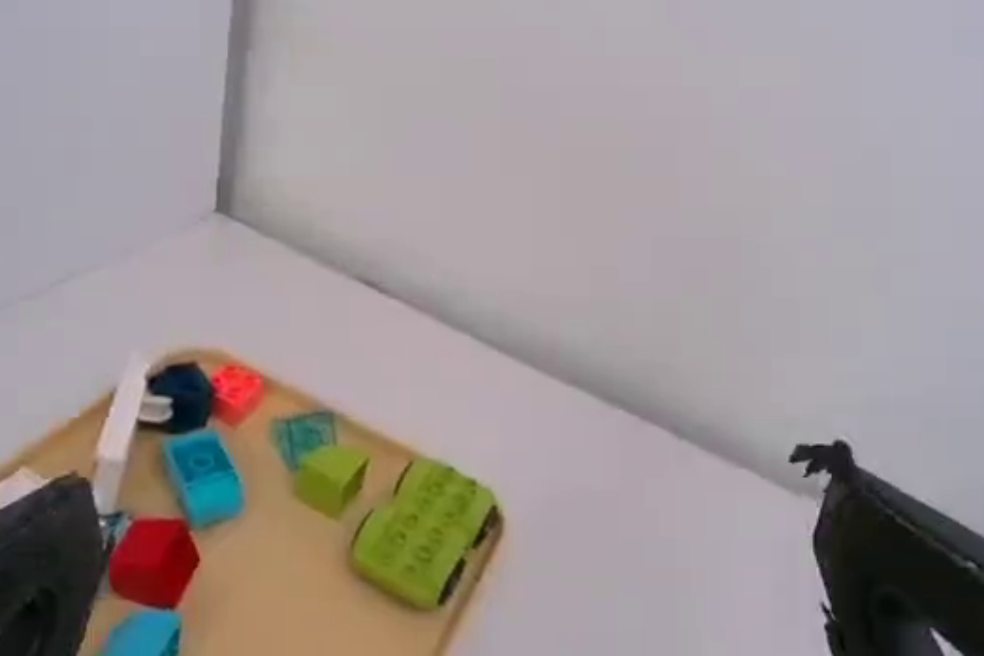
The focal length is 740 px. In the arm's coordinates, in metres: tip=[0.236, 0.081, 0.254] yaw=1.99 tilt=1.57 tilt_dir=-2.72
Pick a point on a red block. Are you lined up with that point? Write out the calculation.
Red block: at (155, 559)
Spot straight below the gripper: below the image
Error right in the image ~ -0.092 m
Error up in the image ~ 0.189 m
Image right, in the arm's axes = (cos(yaw), sin(yaw)) = (cos(1.99), sin(1.99)) = (-0.407, 0.913)
Image up, in the arm's axes = (-sin(yaw), cos(yaw)) = (-0.913, -0.407)
Move = error right * image right + error up * image up = -0.092 * (-0.407, 0.913) + 0.189 * (-0.913, -0.407) = (-0.135, -0.161) m
Target = tip + move = (0.236, 0.081) + (-0.135, -0.161) = (0.101, -0.080) m
Length of the move = sqrt((-0.135)**2 + (-0.161)**2) = 0.210 m
Lined up (within 0.02 m)? 0.210 >= 0.02, so no
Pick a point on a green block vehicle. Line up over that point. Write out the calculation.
Green block vehicle: at (424, 532)
Spot straight below the gripper: below the image
Error right in the image ~ 0.045 m
Error up in the image ~ 0.238 m
Image right, in the arm's axes = (cos(yaw), sin(yaw)) = (cos(1.99), sin(1.99)) = (-0.407, 0.913)
Image up, in the arm's axes = (-sin(yaw), cos(yaw)) = (-0.913, -0.407)
Move = error right * image right + error up * image up = 0.045 * (-0.407, 0.913) + 0.238 * (-0.913, -0.407) = (-0.236, -0.056) m
Target = tip + move = (0.236, 0.081) + (-0.236, -0.056) = (0.000, 0.025) m
Length of the move = sqrt((-0.236)**2 + (-0.056)**2) = 0.243 m
Lined up before the move (within 0.02 m)? 0.243 >= 0.02, so no
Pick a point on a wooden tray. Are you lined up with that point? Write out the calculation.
Wooden tray: at (298, 594)
Spot straight below the gripper: below the image
Error right in the image ~ -0.019 m
Error up in the image ~ 0.205 m
Image right, in the arm's axes = (cos(yaw), sin(yaw)) = (cos(1.99), sin(1.99)) = (-0.407, 0.913)
Image up, in the arm's axes = (-sin(yaw), cos(yaw)) = (-0.913, -0.407)
Move = error right * image right + error up * image up = -0.019 * (-0.407, 0.913) + 0.205 * (-0.913, -0.407) = (-0.179, -0.101) m
Target = tip + move = (0.236, 0.081) + (-0.179, -0.101) = (0.057, -0.020) m
Length of the move = sqrt((-0.179)**2 + (-0.101)**2) = 0.206 m
Lined up (within 0.02 m)? 0.206 >= 0.02, so no
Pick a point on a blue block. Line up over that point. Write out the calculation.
Blue block: at (204, 476)
Spot straight below the gripper: below the image
Error right in the image ~ -0.087 m
Error up in the image ~ 0.256 m
Image right, in the arm's axes = (cos(yaw), sin(yaw)) = (cos(1.99), sin(1.99)) = (-0.407, 0.913)
Image up, in the arm's axes = (-sin(yaw), cos(yaw)) = (-0.913, -0.407)
Move = error right * image right + error up * image up = -0.087 * (-0.407, 0.913) + 0.256 * (-0.913, -0.407) = (-0.198, -0.184) m
Target = tip + move = (0.236, 0.081) + (-0.198, -0.184) = (0.038, -0.103) m
Length of the move = sqrt((-0.198)**2 + (-0.184)**2) = 0.270 m
Lined up before the move (within 0.02 m)? 0.270 >= 0.02, so no
